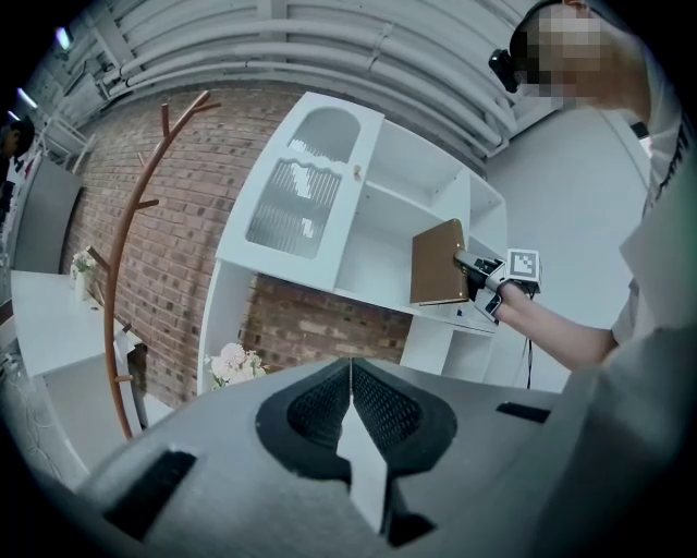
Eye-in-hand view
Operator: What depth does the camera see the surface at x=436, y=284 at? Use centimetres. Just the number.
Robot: 39.8
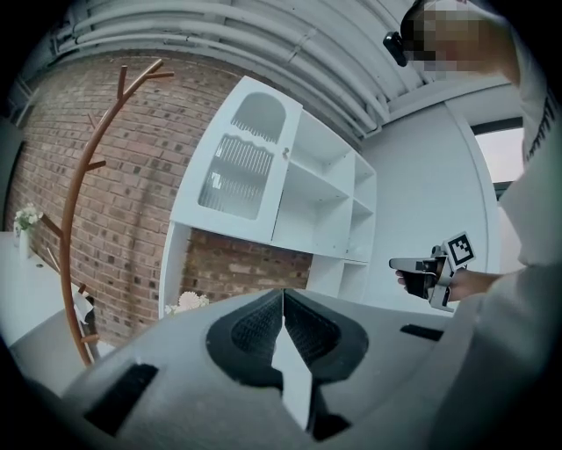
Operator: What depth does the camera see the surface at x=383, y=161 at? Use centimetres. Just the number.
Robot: 106.5
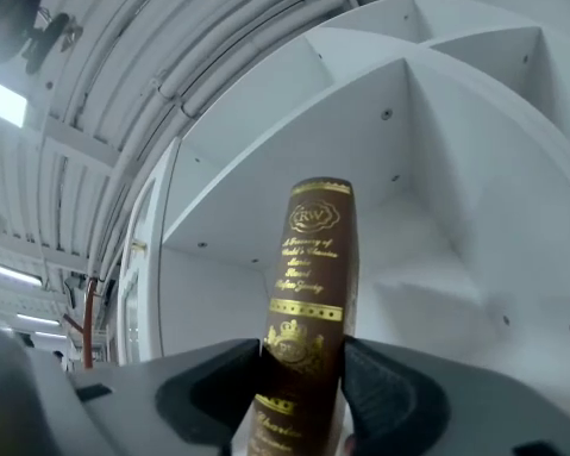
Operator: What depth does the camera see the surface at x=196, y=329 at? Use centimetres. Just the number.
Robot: 21.9
